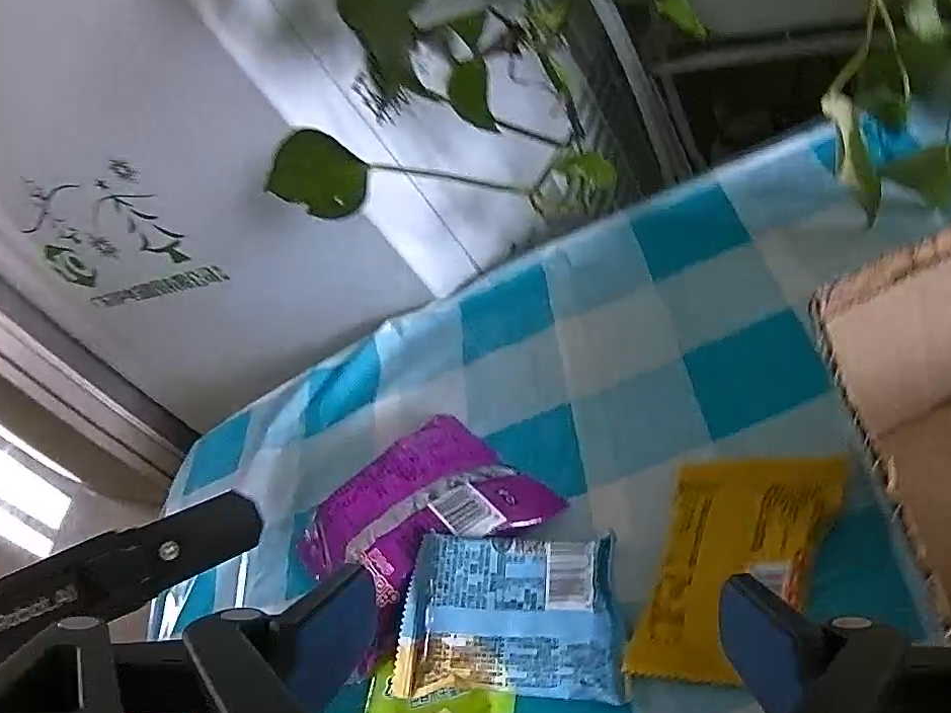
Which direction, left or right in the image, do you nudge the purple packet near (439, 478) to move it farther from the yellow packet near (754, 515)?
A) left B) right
A) left
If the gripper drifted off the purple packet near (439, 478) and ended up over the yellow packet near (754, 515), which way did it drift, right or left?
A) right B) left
A) right
